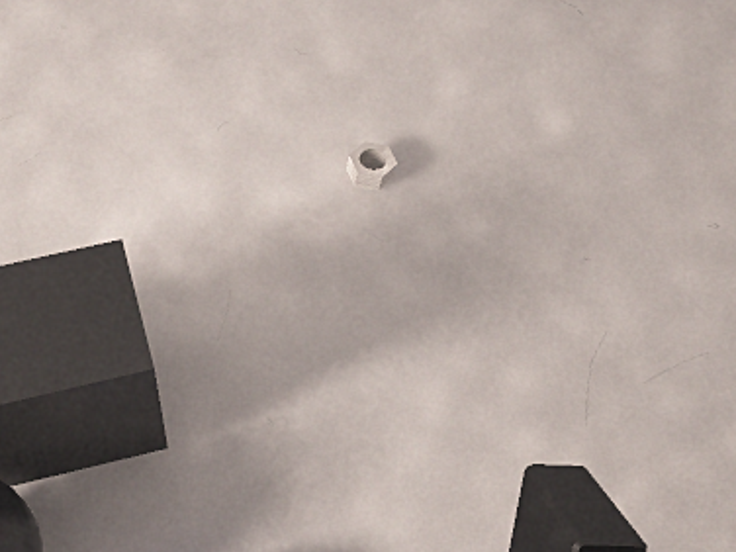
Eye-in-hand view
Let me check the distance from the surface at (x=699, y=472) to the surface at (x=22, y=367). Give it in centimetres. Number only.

17.1

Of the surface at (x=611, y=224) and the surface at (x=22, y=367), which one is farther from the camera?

surface at (x=611, y=224)

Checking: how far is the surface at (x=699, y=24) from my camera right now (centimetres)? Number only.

32.4

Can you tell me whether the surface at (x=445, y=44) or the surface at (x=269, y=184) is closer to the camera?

surface at (x=269, y=184)

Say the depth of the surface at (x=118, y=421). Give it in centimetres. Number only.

18.6

